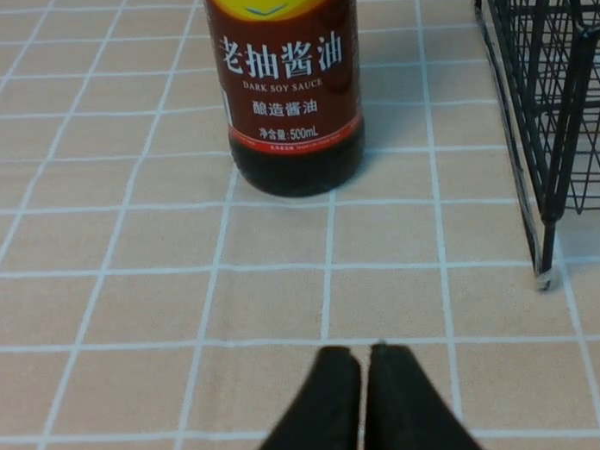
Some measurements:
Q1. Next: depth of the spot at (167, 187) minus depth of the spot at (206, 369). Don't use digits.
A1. Three inches.

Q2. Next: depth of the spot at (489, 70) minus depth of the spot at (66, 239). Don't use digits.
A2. Three inches.

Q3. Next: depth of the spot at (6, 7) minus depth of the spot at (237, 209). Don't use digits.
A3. Seven inches.

